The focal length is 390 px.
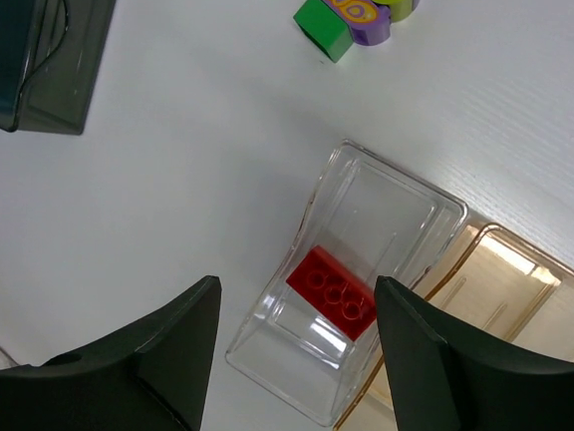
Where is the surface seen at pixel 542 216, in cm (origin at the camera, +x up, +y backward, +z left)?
(-0.1, -24.7, -16.7)

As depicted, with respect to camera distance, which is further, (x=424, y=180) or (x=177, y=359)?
(x=424, y=180)

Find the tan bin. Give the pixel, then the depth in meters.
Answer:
[526, 302], 0.253 meters

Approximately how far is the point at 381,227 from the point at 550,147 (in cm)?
11.9

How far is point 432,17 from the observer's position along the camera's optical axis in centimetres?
25.7

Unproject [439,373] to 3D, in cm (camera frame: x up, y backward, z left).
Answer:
(-3.3, -7.9, -3.2)

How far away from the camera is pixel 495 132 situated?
251 mm

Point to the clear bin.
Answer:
(396, 203)

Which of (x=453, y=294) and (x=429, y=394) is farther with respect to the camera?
(x=453, y=294)

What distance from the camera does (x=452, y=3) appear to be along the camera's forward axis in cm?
25.2

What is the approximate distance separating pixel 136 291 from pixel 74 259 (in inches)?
2.68

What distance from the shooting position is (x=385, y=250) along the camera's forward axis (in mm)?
278

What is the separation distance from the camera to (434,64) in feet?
0.848

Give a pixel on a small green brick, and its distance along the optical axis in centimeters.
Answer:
(323, 27), 24.9 centimeters

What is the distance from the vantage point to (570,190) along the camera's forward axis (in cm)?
24.1

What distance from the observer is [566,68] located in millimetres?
236

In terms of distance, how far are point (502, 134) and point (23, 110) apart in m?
0.327

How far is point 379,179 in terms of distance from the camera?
10.85 inches

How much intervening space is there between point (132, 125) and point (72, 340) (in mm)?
207

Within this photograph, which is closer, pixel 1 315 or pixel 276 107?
pixel 276 107
